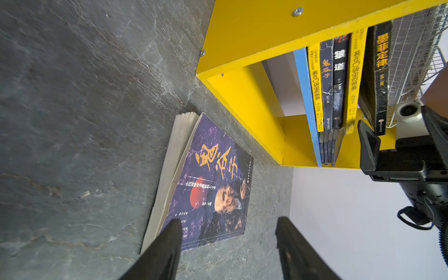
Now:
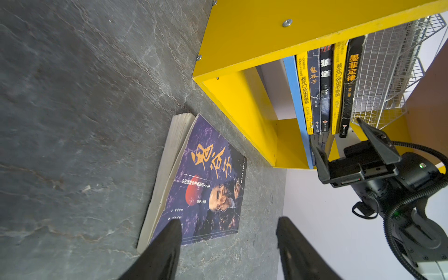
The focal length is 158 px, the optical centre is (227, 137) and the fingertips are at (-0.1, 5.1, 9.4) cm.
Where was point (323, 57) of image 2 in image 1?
[337, 49]
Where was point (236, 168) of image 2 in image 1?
[242, 168]
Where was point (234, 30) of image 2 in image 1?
[240, 22]
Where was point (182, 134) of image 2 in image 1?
[186, 134]
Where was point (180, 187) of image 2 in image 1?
[184, 190]
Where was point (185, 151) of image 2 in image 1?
[188, 153]
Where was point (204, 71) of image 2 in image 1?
[208, 67]
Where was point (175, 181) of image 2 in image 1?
[179, 184]
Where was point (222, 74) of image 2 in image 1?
[227, 70]
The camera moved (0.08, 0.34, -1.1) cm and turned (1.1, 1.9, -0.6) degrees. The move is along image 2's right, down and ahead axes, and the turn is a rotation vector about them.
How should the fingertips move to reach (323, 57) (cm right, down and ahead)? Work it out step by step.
Match in image 1: (337, 49)
Lens distortion: small
Without the rotation = (337, 49) rotated by (-1.1, -1.9, 0.6) degrees = (329, 56)
Disparity in x = 329 - 323 = 6 px, too small to triangulate
Depth by eye ≈ 19.7 cm
Right of the camera ≈ 12.0 cm
Down from the camera ≈ -9.3 cm
From the fingertips = (right, down, depth) - fingertips = (12.0, -9.3, 19.7) - (-0.1, 5.1, 9.4) = (12.1, -14.4, 10.3) cm
Between the fingers? no
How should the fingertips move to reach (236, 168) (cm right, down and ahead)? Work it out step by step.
Match in image 1: (242, 168)
Lens distortion: small
Without the rotation = (242, 168) rotated by (-1.1, -1.9, 0.6) degrees = (236, 171)
Disparity in y = 171 - 168 = 3 px, too small to triangulate
Depth by eye ≈ 31.6 cm
Right of the camera ≈ 1.8 cm
Down from the camera ≈ 5.8 cm
From the fingertips = (right, down, depth) - fingertips = (1.8, 5.8, 31.6) - (-0.1, 5.1, 9.4) = (1.9, 0.7, 22.2) cm
Between the fingers? no
